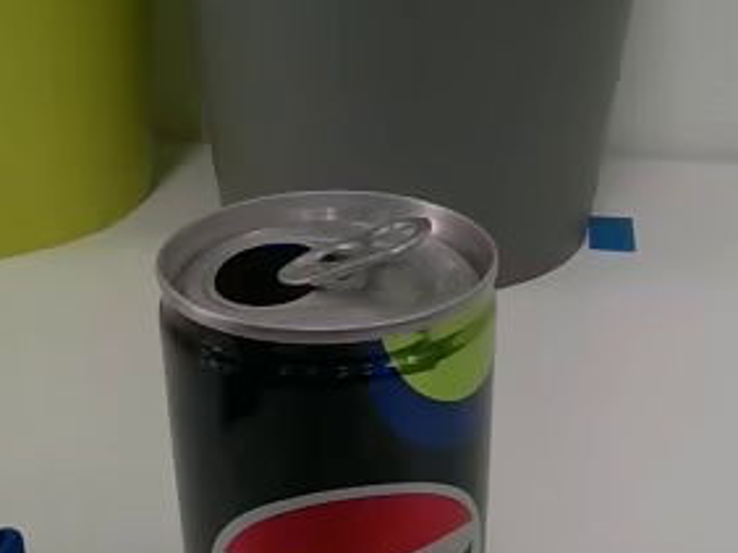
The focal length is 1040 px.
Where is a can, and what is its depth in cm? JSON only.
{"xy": [331, 402], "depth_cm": 13.9}
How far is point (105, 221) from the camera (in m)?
0.441
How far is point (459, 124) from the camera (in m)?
0.354
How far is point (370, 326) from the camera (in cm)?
13.7
